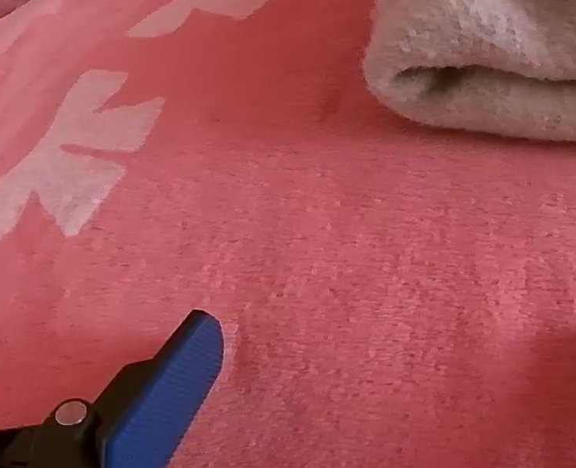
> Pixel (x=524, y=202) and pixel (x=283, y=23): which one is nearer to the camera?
Pixel (x=524, y=202)
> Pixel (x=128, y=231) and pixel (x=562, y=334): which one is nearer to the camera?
Pixel (x=562, y=334)
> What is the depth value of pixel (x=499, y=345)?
11.5 cm
